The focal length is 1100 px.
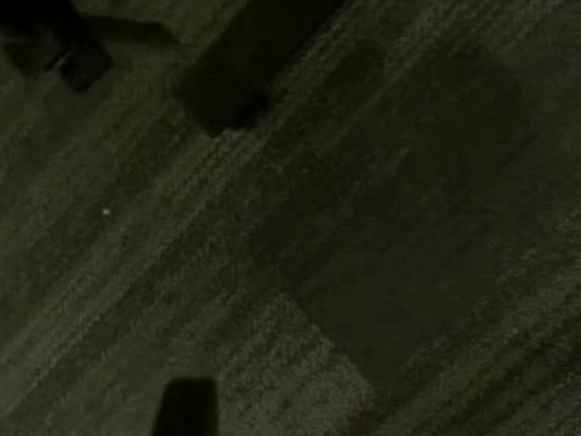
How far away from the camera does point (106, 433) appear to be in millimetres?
1378

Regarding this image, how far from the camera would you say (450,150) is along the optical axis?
3.950 ft

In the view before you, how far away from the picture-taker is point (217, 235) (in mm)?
1297

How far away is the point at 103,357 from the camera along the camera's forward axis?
136.4cm

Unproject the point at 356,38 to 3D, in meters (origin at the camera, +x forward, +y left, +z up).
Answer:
(1.216, -0.073, 0.198)

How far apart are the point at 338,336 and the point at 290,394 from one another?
3.74 inches

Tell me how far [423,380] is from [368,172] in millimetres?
246

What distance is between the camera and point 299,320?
4.204 ft

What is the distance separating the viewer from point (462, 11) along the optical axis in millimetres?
1179

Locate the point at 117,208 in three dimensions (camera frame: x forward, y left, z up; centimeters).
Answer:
(133.1, 20.9, 1.1)

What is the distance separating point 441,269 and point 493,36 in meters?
0.26

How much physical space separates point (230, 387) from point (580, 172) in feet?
1.58

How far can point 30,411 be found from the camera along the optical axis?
1407mm

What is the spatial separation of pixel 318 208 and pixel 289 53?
0.19 m

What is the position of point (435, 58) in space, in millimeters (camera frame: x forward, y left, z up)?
(1195, -158, 172)

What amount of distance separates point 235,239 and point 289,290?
0.09 m

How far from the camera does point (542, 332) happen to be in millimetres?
1201

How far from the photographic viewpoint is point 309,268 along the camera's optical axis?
126.9 cm

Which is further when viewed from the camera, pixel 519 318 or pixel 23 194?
pixel 23 194
